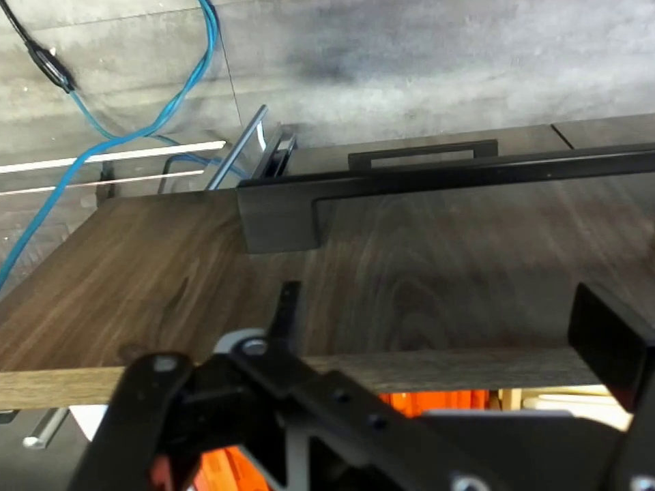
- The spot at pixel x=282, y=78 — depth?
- 91.6 centimetres
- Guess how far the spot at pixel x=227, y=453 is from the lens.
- 27.6 centimetres
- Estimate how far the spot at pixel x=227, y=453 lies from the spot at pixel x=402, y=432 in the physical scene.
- 22.3 centimetres
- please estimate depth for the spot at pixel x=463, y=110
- 91.7 centimetres
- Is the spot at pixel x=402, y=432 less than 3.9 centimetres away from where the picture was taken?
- Nope
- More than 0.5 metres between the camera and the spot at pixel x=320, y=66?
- Yep
